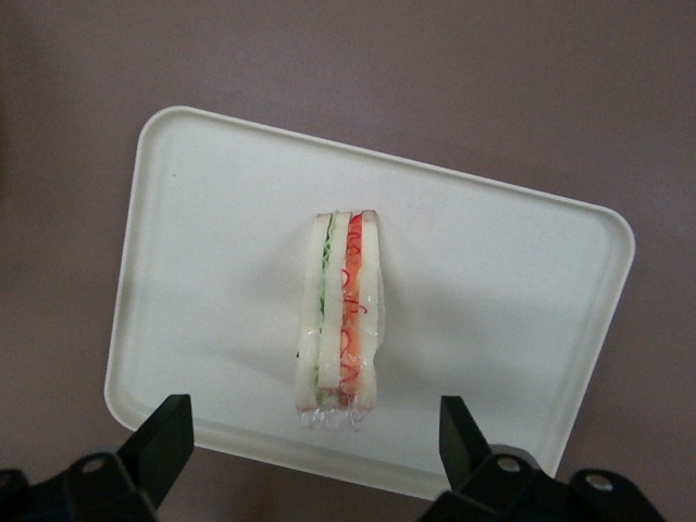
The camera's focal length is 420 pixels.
How far off is the tray seen at column 500, row 295 from whoever took this picture? Use a full sentence.

The depth of the tray seen at column 500, row 295 is 0.331 m.

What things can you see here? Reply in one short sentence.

A wrapped sandwich sits on a white tray on a brownish surface, with two black gripper fingers at the bottom edge.

When you look at this photo, can you tell me which of the two, the spot at column 152, row 209 or the sandwich seen at column 340, row 325, is positioned farther away from the camera that took it? Use a full sentence.

Comparing how far the spot at column 152, row 209 and the sandwich seen at column 340, row 325 are from the camera, the farther is the spot at column 152, row 209.

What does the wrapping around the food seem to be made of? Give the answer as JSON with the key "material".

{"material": "clear plastic"}

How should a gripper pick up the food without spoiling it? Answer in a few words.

Grip its sides gently, without squeezing.

